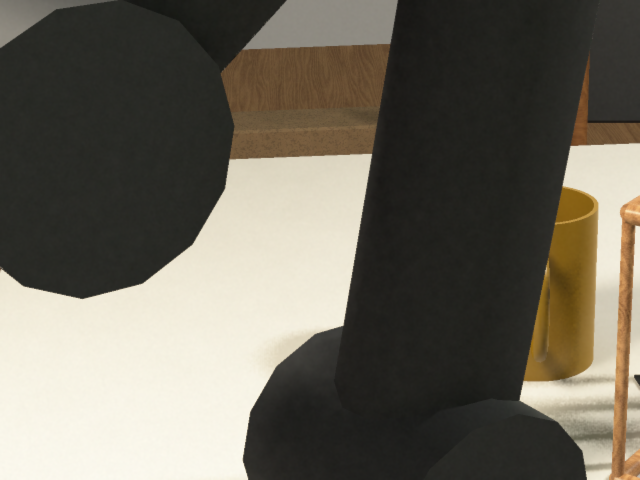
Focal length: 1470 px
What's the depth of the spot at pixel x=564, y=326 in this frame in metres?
0.980 m.

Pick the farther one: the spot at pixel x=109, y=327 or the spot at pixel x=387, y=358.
The spot at pixel x=109, y=327.

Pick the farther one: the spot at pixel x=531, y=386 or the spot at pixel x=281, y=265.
The spot at pixel x=281, y=265.

